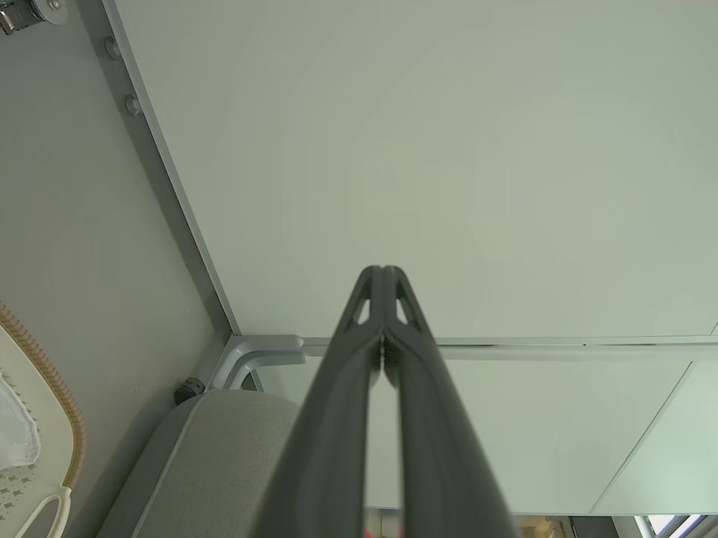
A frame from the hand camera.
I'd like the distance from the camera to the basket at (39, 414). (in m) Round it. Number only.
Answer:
0.40
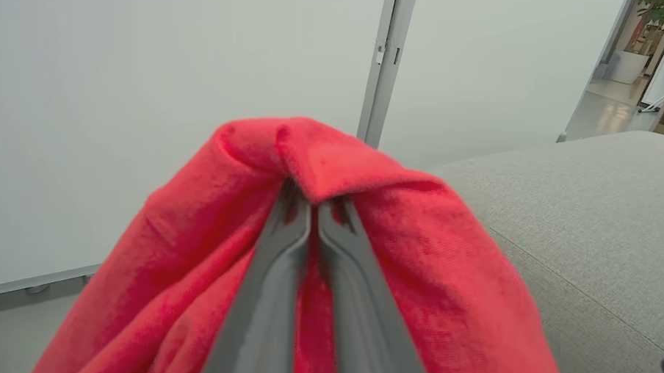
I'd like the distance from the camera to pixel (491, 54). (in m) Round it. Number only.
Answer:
0.97
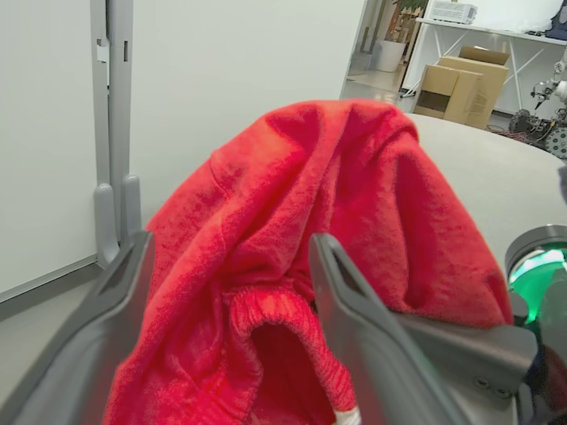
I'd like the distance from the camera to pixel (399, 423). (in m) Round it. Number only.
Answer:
0.06
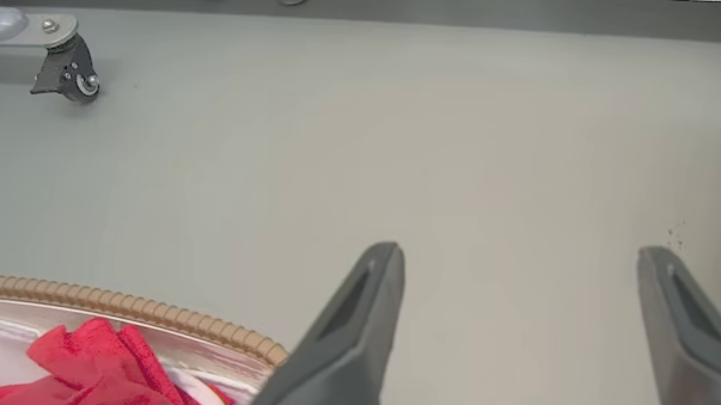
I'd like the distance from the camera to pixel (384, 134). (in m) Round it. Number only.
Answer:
0.57
